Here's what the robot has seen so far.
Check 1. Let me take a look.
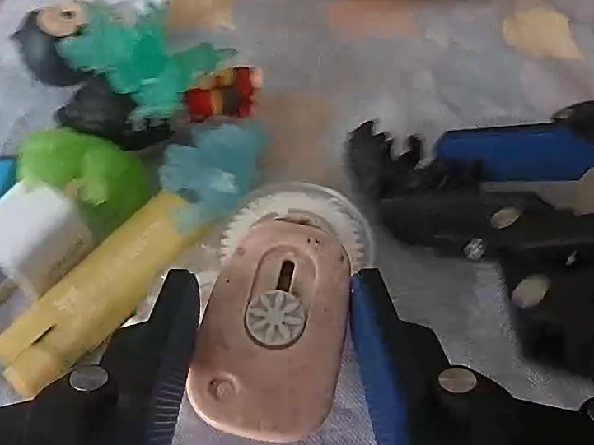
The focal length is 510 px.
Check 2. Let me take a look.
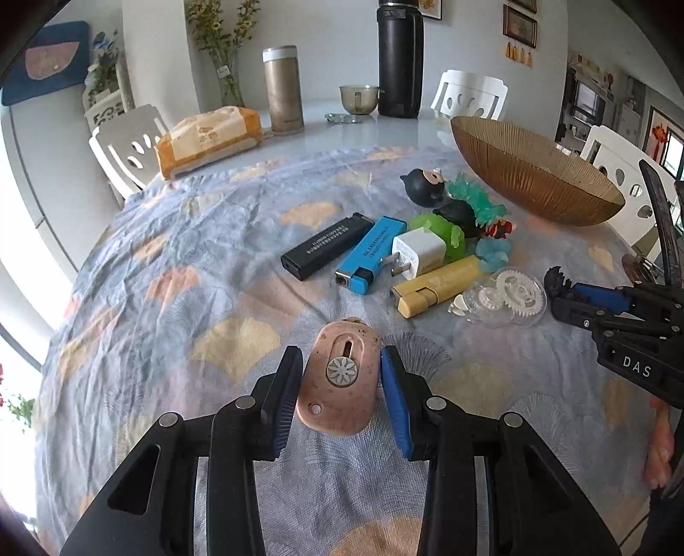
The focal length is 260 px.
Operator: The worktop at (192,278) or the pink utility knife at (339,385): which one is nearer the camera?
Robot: pink utility knife
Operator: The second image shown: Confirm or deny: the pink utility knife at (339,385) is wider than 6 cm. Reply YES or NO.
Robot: NO
